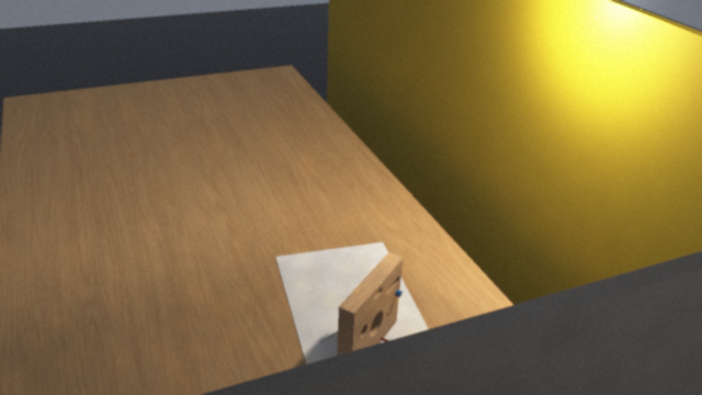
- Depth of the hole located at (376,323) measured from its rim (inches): 0.5 inches
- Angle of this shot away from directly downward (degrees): 58°
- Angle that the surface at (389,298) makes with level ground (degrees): 90°
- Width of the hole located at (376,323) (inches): 1.9 inches
